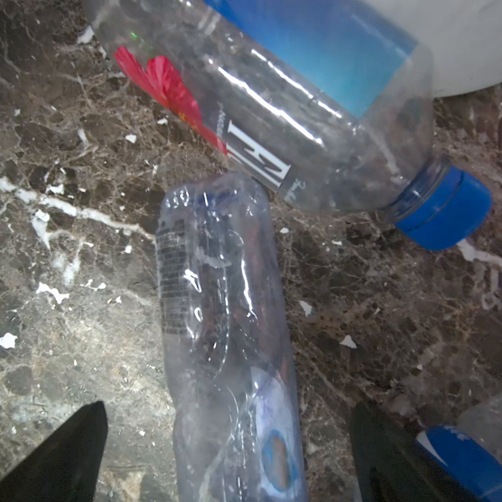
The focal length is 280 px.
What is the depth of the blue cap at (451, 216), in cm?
10.7
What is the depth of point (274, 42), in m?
0.098
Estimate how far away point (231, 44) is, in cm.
10.0
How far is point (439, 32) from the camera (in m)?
0.108
